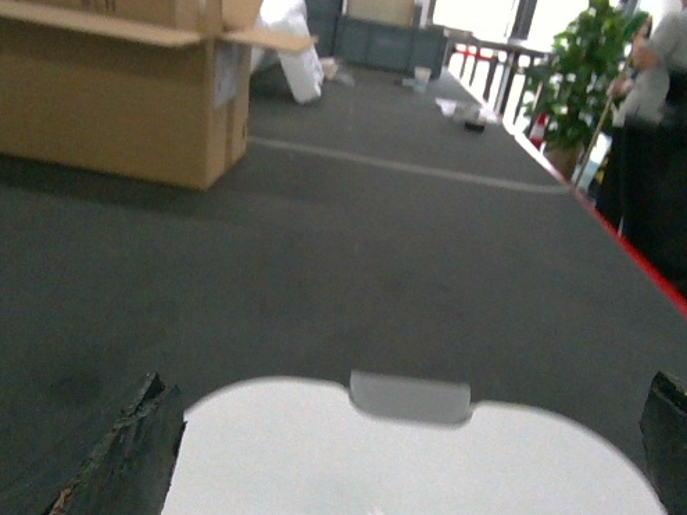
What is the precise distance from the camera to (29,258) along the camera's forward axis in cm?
69.0

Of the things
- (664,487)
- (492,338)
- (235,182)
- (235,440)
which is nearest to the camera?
(664,487)

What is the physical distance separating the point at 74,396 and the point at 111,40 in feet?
1.950

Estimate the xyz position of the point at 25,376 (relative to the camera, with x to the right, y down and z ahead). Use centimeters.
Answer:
(-28.6, 10.8, 50.7)

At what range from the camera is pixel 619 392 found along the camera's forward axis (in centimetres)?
62.2

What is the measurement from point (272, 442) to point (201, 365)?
320mm

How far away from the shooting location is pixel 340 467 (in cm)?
24.9

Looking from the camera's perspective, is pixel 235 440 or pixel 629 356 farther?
pixel 629 356

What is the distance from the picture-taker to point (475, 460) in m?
0.260

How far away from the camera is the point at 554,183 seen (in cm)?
136.6

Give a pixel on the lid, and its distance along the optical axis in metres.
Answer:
(410, 399), 0.292 metres

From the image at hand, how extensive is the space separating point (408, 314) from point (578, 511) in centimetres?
47.0

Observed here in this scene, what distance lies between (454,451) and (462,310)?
483 mm

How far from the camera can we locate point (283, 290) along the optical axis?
71.3cm

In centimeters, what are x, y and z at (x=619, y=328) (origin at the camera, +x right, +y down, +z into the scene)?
(38.0, 9.8, 75.4)

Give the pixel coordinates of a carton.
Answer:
(86, 79)

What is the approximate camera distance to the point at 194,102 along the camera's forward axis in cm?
89.6

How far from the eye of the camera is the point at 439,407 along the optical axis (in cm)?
28.9

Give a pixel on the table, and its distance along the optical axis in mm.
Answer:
(362, 245), 873 mm

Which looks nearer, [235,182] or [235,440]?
[235,440]
